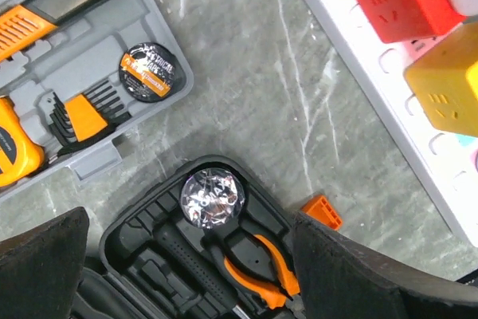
Distance, please: fingertips to the yellow cube adapter @ 452,80.
about 19.7 cm
